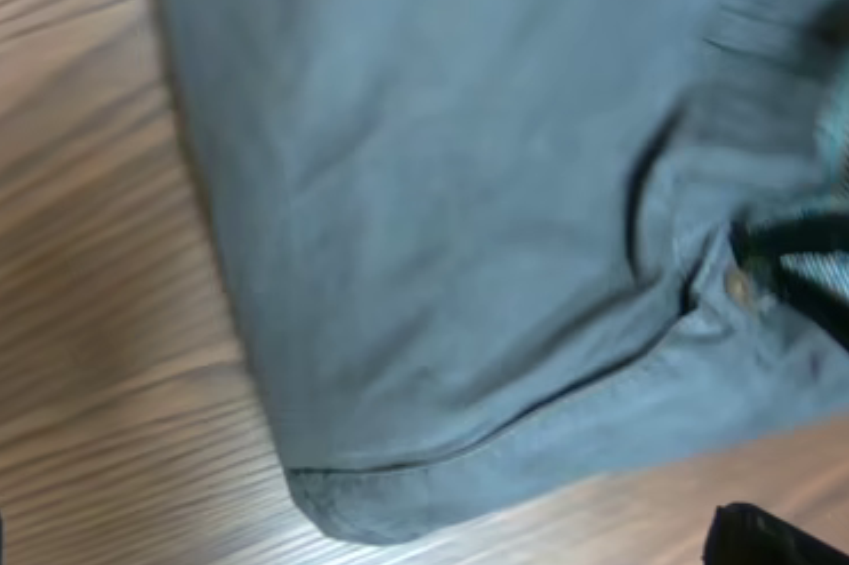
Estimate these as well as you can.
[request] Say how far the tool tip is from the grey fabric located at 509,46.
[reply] ~21.8 cm
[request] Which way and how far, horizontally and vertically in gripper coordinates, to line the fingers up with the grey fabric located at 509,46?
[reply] right by 5.6 cm, then up by 2.5 cm
